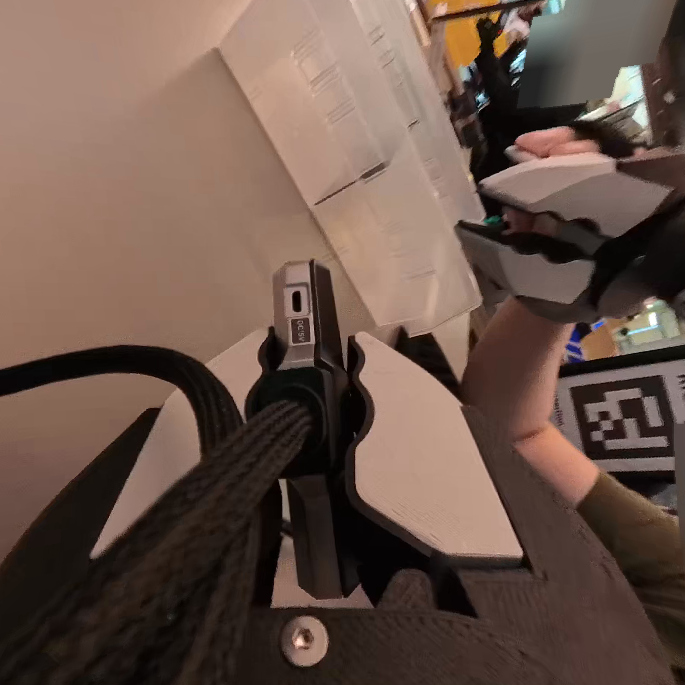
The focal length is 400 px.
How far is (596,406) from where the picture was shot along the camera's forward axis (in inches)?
33.22

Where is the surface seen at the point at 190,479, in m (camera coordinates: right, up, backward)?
(-0.025, -0.023, -0.063)

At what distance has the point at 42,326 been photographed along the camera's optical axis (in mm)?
146

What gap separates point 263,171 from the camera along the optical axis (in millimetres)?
310

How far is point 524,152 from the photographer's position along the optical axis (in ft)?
0.688

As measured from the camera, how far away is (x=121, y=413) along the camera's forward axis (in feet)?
0.532

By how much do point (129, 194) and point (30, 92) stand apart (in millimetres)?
52

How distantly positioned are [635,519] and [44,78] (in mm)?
585

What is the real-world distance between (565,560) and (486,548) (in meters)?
0.012

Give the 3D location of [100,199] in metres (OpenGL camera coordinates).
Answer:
(-0.114, 0.067, -0.183)

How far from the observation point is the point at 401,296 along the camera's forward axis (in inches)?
14.78

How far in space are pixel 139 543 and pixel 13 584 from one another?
0.022 meters

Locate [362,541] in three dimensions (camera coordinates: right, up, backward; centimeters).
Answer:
(0.3, -3.6, -7.1)

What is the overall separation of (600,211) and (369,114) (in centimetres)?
17.4

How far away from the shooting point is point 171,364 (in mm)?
91

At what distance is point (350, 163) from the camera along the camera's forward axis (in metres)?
0.320

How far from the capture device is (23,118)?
6.45 inches
